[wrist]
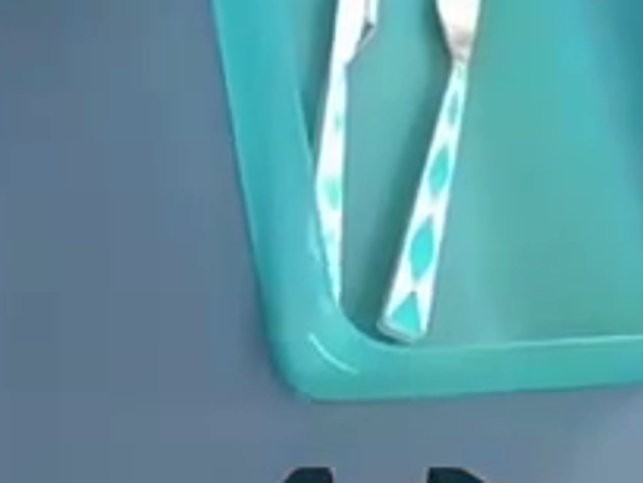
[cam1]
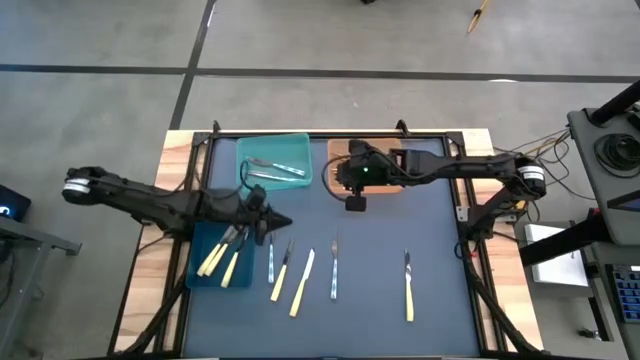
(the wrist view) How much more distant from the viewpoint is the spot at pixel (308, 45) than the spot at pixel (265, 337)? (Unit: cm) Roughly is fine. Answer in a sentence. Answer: The spot at pixel (308, 45) is more remote from the camera than the spot at pixel (265, 337) by 6 cm.
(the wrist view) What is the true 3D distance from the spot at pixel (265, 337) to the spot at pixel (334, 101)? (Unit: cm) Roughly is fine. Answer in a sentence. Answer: Taking depth into account, the spot at pixel (265, 337) and the spot at pixel (334, 101) are 10 cm apart.
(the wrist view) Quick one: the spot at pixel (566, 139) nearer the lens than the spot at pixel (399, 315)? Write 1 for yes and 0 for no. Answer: 0
